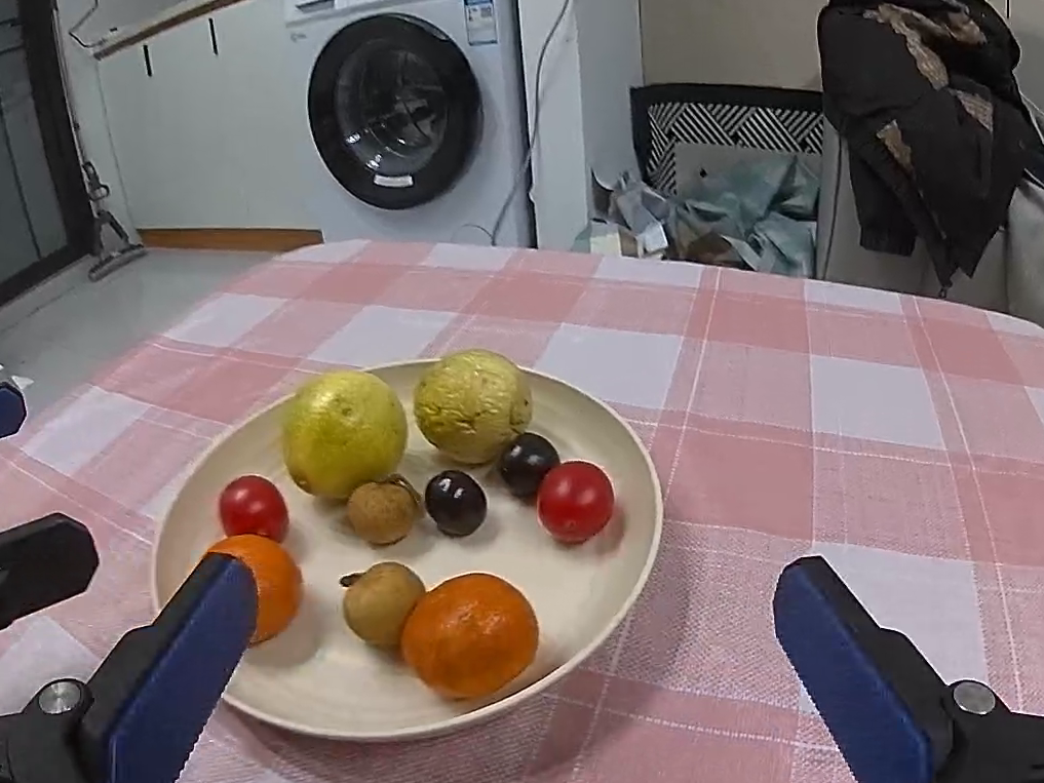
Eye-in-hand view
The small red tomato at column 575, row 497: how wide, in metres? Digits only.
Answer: 0.03
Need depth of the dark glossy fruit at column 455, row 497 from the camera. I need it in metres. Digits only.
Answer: 0.23
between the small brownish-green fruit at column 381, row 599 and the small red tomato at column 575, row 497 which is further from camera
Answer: small red tomato
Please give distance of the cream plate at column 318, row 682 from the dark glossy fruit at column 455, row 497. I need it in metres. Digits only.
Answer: 0.09
